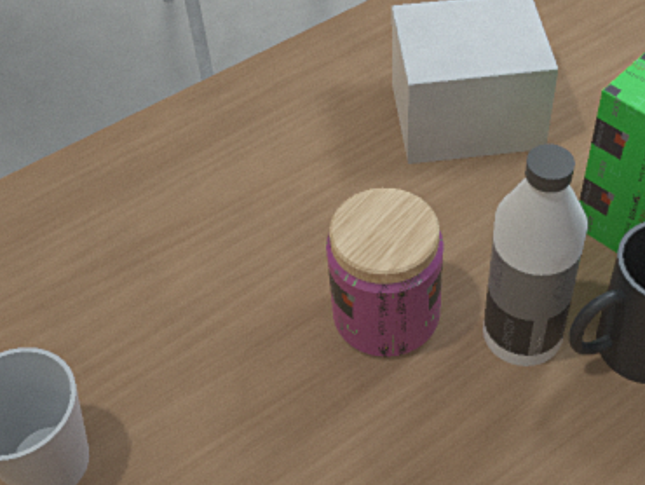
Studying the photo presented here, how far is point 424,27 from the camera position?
2.775 feet

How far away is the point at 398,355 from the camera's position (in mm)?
755

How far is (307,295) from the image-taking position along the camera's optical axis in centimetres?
80.2

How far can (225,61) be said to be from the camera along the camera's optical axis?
7.271 feet

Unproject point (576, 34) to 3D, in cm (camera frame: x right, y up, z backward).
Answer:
(25.6, 20.9, -97.5)

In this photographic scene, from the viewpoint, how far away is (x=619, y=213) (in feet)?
2.53

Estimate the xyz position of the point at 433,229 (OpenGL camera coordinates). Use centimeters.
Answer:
(7.8, 0.9, -69.6)

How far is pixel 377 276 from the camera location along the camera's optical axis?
2.231 ft

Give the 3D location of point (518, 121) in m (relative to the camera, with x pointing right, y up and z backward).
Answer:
(0.171, 0.105, -0.849)

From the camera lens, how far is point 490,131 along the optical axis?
2.811ft

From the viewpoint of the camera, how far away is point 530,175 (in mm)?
612

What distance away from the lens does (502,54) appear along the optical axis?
0.82 metres
